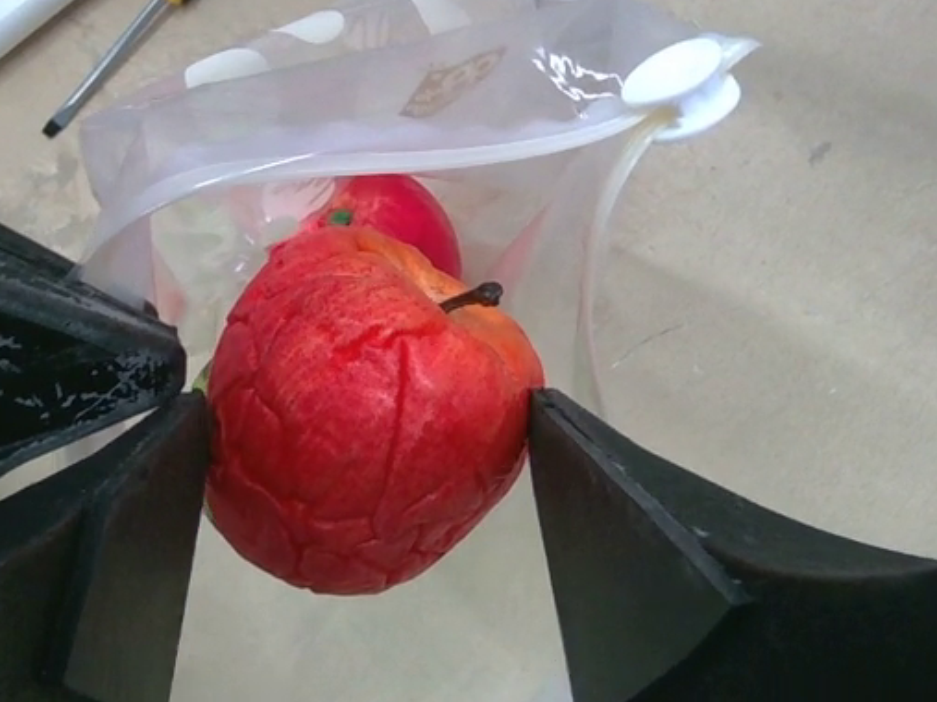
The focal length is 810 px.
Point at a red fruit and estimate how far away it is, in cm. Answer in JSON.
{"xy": [377, 370], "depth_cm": 12.8}
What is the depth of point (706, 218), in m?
0.32
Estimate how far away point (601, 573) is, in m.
0.10
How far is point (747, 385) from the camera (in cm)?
30.1
